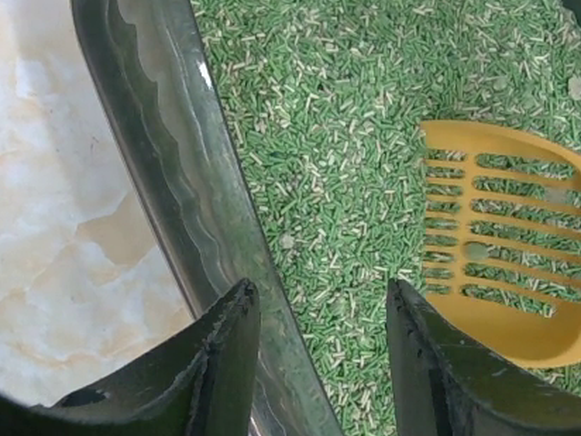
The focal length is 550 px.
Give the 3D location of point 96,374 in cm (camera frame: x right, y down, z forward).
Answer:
(-8.9, 7.2, 25.7)

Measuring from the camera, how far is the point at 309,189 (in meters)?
0.263

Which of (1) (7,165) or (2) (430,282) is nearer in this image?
(1) (7,165)

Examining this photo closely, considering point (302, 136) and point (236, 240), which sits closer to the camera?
point (236, 240)

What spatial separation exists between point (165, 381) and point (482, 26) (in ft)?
0.800

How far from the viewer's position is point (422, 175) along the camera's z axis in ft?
0.882

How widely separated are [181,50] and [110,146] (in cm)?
11.0

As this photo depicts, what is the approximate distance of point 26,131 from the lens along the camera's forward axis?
0.252 metres

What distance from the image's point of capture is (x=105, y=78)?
0.645 feet

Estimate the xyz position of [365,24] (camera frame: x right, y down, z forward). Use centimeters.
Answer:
(3.6, -9.1, 26.0)

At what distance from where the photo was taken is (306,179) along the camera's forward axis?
0.263 meters

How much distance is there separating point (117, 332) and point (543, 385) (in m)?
0.216

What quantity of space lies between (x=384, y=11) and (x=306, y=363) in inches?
6.59

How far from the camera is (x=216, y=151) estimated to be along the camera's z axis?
0.171 m

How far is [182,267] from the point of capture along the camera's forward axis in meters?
0.200

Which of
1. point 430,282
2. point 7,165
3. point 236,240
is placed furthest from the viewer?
point 430,282

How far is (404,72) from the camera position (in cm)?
26.3

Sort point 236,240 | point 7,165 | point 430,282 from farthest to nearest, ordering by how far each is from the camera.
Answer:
point 430,282
point 7,165
point 236,240

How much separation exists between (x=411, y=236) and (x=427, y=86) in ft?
0.240

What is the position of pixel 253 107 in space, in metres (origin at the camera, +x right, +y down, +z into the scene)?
(-0.017, -0.051, 0.256)

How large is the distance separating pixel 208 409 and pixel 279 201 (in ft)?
0.581

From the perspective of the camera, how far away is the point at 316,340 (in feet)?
0.856
